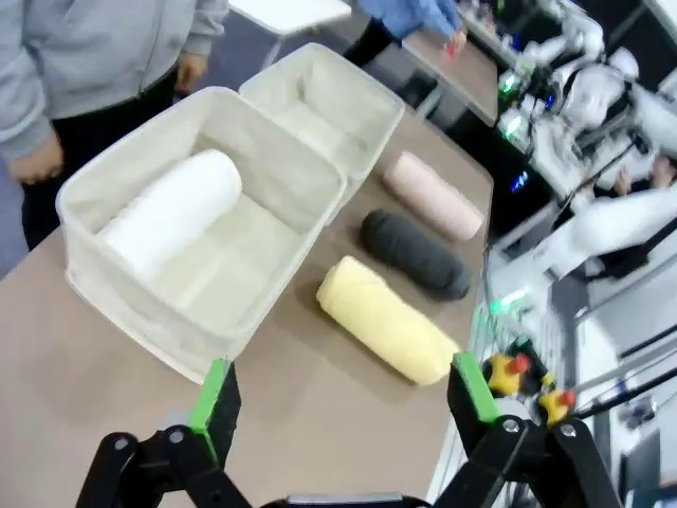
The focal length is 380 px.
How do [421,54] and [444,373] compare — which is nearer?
[444,373]

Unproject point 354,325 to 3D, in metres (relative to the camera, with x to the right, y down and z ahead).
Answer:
(0.023, 0.084, 0.494)

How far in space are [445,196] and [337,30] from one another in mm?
2791

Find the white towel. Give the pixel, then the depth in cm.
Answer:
[170,212], 40.6 cm

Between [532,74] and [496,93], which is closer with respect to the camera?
[532,74]

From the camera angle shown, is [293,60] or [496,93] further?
[496,93]

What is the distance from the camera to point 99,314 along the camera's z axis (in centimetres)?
36.9

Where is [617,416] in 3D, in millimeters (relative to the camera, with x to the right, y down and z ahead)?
(962, 535, 989)

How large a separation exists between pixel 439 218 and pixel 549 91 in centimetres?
54.6

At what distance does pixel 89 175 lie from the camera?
1.022 feet

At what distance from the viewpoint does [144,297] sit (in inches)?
11.75

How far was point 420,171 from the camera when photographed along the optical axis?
2.299 feet

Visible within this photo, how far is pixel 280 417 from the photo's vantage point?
16.49 inches

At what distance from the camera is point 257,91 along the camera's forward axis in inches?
22.05

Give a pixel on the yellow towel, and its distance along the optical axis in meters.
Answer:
(386, 321), 0.487 meters

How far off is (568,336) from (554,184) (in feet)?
3.362

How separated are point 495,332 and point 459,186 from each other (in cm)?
38.4

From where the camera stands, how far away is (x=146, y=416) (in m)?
0.344

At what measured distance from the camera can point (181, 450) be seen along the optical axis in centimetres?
8.8
